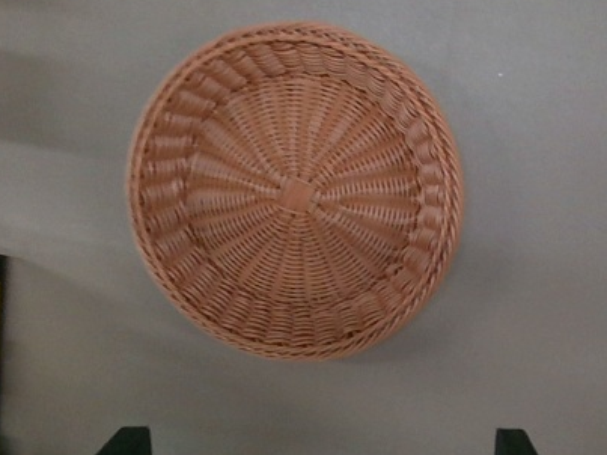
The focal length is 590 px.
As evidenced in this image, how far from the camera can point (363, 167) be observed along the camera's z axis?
533 millimetres

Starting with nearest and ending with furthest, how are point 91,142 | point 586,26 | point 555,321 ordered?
point 586,26 → point 555,321 → point 91,142

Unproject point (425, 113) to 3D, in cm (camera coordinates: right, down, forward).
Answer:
(10.0, -9.3, 47.5)

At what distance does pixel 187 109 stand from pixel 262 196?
3.97 inches

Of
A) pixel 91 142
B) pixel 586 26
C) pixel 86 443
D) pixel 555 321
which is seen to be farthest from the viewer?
pixel 86 443

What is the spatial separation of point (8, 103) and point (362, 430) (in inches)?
18.55

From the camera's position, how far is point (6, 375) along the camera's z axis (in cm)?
64.8

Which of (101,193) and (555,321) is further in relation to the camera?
(101,193)

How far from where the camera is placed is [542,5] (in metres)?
0.497

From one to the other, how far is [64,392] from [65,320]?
8.1 centimetres

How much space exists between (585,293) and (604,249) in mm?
46

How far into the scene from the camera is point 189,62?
498 mm

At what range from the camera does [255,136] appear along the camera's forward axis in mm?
547

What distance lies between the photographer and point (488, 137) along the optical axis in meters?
0.523

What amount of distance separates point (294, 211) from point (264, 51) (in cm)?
14.3

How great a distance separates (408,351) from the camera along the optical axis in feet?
1.876

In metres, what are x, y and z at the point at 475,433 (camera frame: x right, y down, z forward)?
(0.176, 0.211, 0.575)

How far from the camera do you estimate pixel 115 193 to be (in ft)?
1.941

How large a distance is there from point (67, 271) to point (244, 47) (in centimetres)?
29.4

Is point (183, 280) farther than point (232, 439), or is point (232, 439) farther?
point (232, 439)

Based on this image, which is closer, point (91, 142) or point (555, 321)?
point (555, 321)

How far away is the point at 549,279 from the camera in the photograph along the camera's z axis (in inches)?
21.13

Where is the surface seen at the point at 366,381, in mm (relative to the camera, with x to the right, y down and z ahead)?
(65, 157, 585)
